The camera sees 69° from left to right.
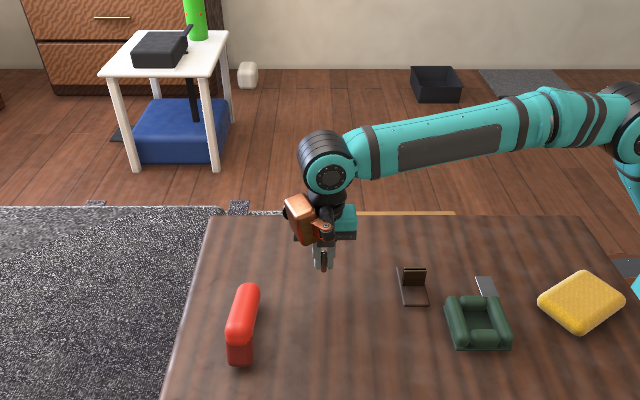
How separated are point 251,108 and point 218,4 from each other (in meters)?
0.853

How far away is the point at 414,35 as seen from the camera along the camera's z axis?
3.711m

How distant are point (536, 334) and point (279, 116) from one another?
8.445 ft

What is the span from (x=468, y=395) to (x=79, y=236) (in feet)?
3.341

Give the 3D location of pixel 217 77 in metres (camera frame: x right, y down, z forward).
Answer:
(-0.746, -0.892, 3.399)

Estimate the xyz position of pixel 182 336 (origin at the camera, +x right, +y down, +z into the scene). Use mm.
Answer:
(-247, 245, 839)

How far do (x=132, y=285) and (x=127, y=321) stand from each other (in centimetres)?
10.6

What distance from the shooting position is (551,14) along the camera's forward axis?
362.4 cm

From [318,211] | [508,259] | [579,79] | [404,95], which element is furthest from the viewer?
[579,79]

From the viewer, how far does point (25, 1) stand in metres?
2.971

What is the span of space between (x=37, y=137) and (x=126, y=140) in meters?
0.876

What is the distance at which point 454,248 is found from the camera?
1026 mm

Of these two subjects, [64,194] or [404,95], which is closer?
[64,194]

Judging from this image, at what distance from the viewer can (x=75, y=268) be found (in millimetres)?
1137

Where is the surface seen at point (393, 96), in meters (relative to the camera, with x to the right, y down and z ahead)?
(0.544, -0.766, 3.457)

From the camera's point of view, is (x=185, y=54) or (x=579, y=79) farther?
(x=579, y=79)

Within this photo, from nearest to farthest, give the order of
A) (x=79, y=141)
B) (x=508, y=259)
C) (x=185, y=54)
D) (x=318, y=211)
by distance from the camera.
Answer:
1. (x=318, y=211)
2. (x=508, y=259)
3. (x=185, y=54)
4. (x=79, y=141)

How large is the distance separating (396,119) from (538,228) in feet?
7.139

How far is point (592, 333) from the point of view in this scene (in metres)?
0.849

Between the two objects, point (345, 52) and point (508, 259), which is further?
point (345, 52)

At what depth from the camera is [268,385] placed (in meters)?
0.764

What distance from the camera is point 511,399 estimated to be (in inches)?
29.42

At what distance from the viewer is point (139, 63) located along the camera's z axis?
226.9 centimetres
